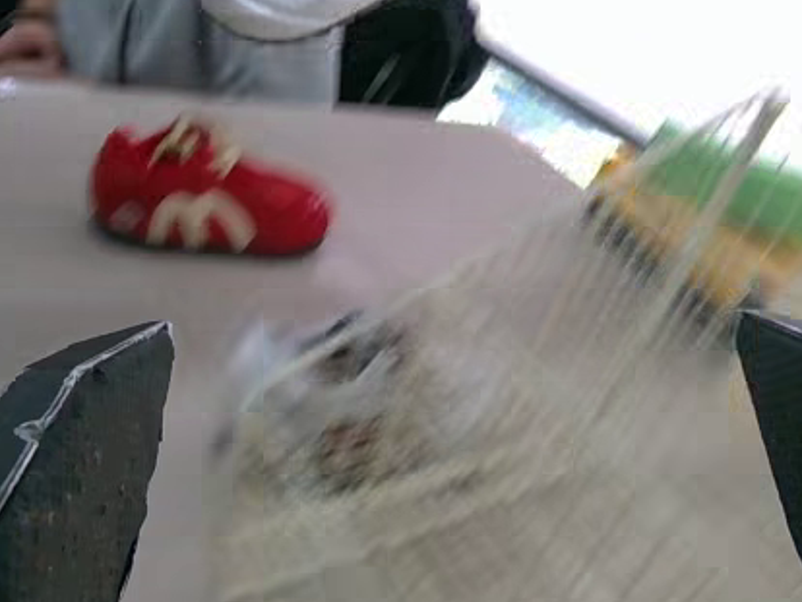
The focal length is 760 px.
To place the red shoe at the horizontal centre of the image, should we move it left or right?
right
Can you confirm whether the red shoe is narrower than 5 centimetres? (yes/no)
no
